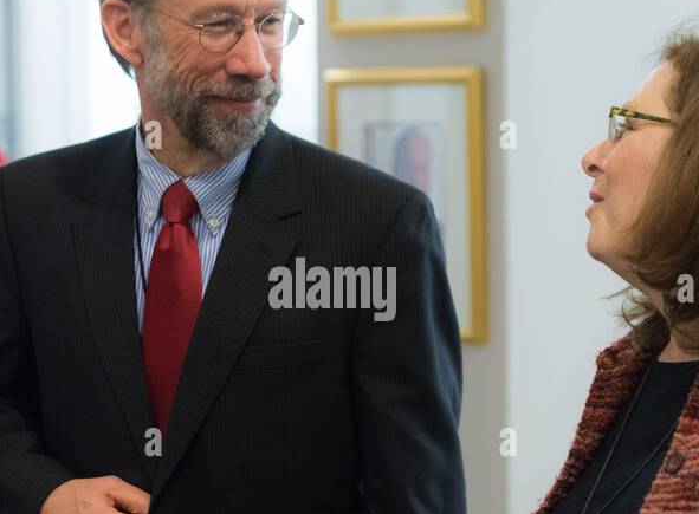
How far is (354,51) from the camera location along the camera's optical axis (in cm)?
402

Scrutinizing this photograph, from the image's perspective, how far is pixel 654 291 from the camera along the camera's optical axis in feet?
5.35

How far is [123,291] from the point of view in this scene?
1.82 meters

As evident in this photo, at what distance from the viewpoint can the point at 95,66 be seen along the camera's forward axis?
289 inches

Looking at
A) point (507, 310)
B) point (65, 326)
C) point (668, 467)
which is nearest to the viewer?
point (668, 467)

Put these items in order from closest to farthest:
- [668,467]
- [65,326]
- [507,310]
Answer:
[668,467], [65,326], [507,310]

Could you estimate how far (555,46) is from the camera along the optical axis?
378 centimetres

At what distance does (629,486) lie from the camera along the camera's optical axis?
5.25 feet

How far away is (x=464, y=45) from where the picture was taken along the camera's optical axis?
3.80 m

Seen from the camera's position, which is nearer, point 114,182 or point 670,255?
point 670,255

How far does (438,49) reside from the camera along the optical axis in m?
3.85

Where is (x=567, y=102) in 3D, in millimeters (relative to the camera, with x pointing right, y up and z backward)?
(497, 353, -3789)

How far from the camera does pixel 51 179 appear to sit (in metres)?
1.91

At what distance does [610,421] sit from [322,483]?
32 centimetres

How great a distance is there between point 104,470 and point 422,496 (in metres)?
0.35

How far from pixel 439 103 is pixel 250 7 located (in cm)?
202

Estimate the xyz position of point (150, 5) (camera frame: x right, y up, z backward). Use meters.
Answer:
(-0.22, 0.28, -1.86)

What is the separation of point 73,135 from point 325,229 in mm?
5534

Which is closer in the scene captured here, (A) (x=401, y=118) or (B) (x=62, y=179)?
(B) (x=62, y=179)

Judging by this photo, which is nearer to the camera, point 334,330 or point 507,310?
point 334,330

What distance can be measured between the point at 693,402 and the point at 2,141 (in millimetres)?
5745

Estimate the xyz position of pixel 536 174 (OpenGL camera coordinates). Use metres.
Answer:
(0.43, 0.19, -3.77)

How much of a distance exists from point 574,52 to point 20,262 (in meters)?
2.17
